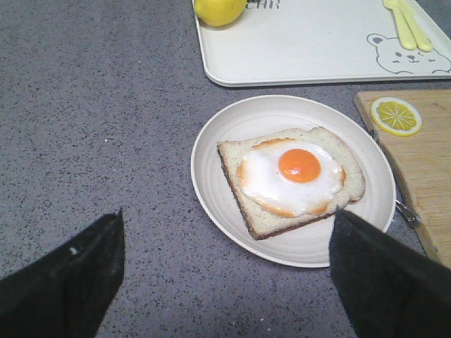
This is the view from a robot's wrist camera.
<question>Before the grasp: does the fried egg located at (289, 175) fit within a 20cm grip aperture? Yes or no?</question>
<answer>Yes.</answer>
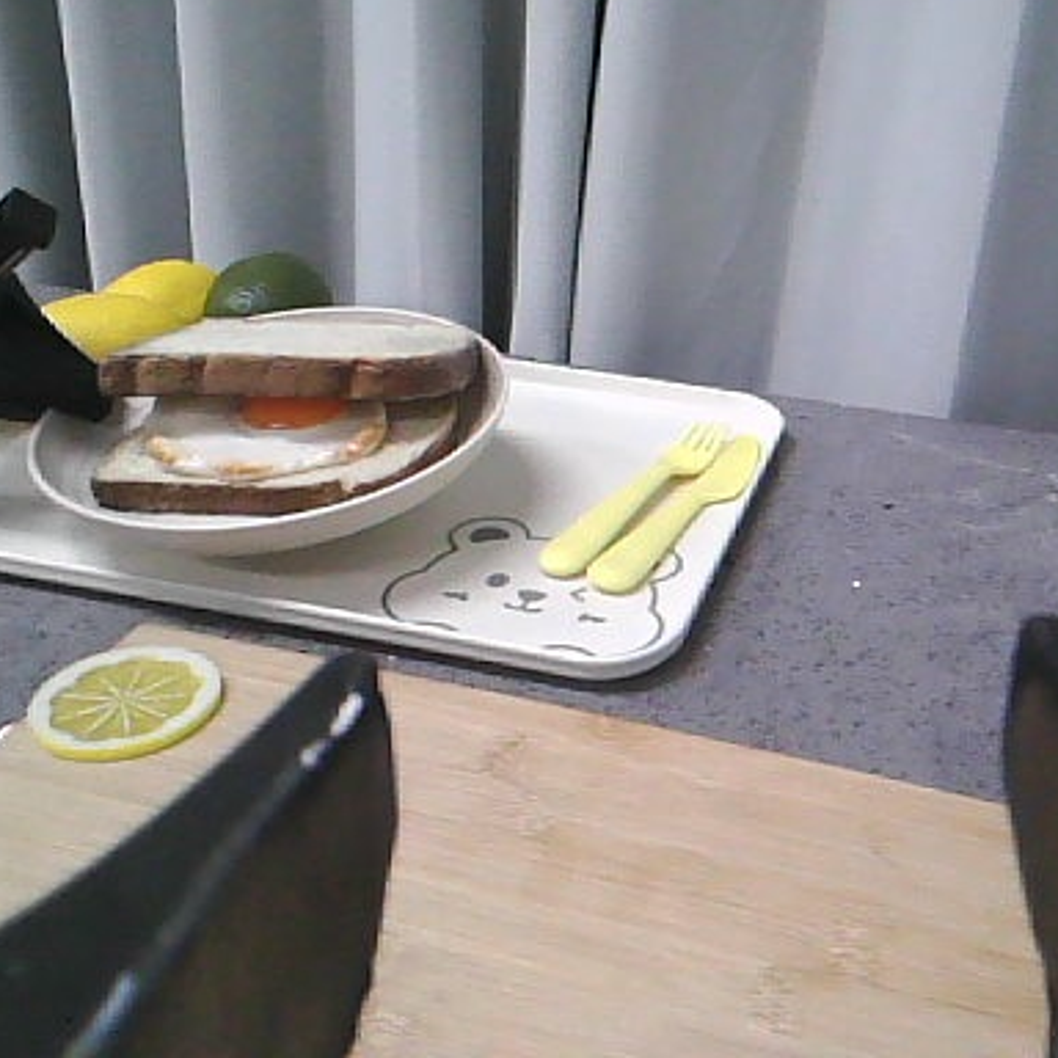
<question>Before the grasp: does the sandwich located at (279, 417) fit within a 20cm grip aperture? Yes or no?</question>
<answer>Yes.</answer>
